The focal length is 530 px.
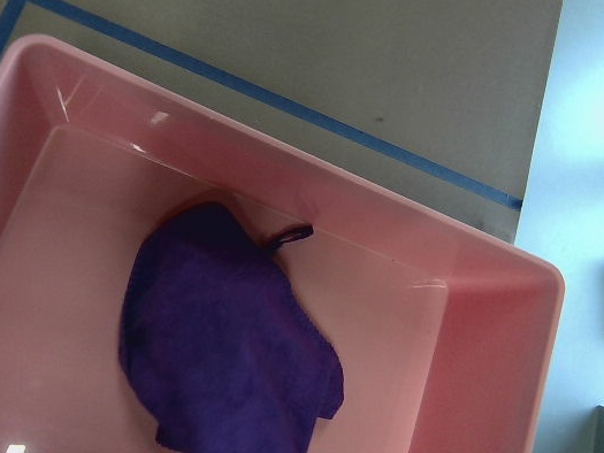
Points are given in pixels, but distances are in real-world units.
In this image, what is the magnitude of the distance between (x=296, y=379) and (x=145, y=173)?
0.169 meters

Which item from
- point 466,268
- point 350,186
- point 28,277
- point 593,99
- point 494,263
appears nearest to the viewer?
point 350,186

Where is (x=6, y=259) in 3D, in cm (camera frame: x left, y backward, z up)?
(17.7, -31.5, -2.0)

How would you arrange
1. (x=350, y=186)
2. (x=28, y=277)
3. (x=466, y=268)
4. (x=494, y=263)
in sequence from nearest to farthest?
(x=350, y=186)
(x=28, y=277)
(x=494, y=263)
(x=466, y=268)

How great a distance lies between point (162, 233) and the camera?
1.108ft

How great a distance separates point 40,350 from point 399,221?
228mm

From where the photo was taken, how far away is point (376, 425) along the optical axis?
0.383m

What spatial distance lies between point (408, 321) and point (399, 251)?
0.195ft

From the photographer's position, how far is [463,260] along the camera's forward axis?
1.168ft

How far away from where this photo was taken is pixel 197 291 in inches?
13.04

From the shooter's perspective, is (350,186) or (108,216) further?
(108,216)

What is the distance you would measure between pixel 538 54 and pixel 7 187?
439 millimetres

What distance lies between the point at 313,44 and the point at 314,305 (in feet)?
0.647

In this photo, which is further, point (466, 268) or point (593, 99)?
point (593, 99)

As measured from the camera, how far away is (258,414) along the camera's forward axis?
33.6cm

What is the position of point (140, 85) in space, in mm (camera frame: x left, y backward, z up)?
(77, -252, 68)

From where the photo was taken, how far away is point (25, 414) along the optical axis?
1.018ft

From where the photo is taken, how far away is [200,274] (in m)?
0.334

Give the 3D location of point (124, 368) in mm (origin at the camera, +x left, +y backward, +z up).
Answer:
(108, -324, -86)

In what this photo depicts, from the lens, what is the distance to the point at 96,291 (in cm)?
33.1

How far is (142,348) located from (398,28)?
31.4 centimetres

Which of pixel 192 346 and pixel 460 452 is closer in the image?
pixel 192 346

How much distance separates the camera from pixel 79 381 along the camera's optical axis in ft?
1.057
